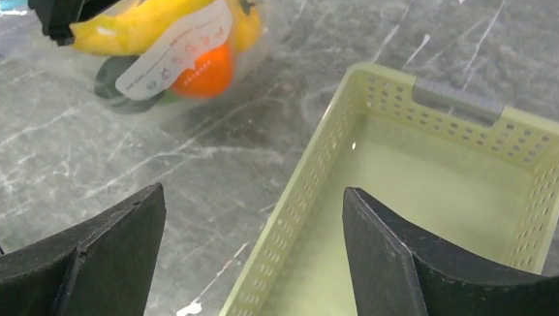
Which is nearest the camera out of pixel [342, 308] and pixel [136, 154]? Pixel [342, 308].
I want the depth gap: how far behind pixel [212, 74] is pixel [60, 215]? 12.0 cm.
If I'm looking through this camera, how far away is pixel [164, 298]? 45.5 cm.
Estimate the distance from the camera to pixel [372, 112]. 47.5 cm.
Say the depth of pixel [165, 315]. 44.8 cm.
